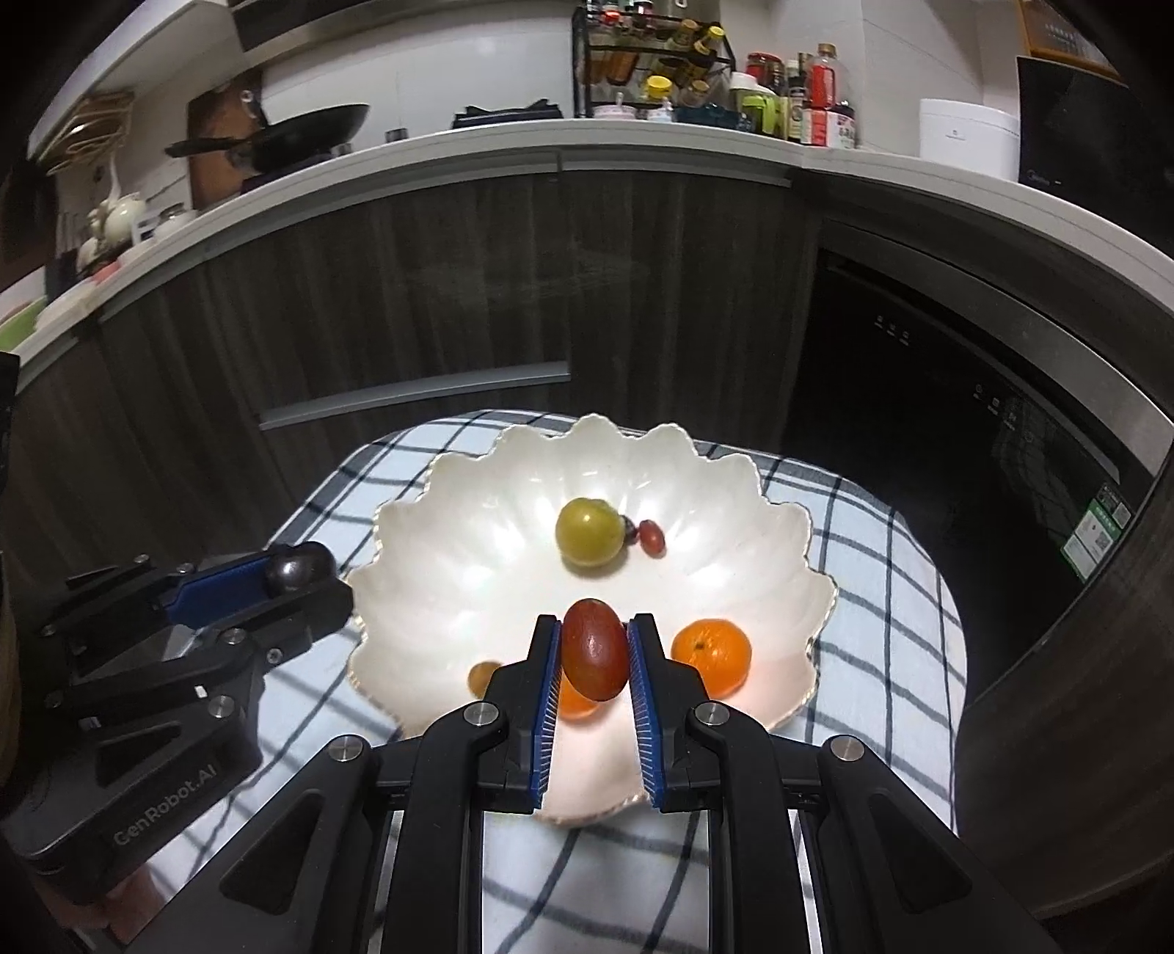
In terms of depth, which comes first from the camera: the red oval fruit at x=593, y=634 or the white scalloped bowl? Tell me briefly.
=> The red oval fruit, by the look of it.
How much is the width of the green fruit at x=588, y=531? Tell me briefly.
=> The green fruit at x=588, y=531: about 1.8 inches.
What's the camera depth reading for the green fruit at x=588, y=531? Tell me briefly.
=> I'd say 11.5 inches.
